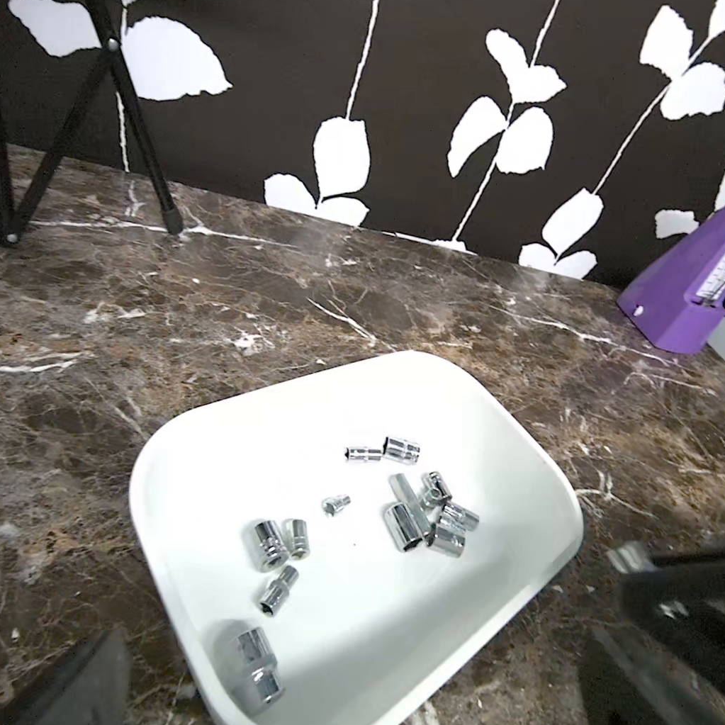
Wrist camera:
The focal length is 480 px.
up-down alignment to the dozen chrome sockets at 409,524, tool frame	Down by 5.1 in.
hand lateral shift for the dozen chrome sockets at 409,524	Right by 1.3 in.
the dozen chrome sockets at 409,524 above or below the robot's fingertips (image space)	Above.
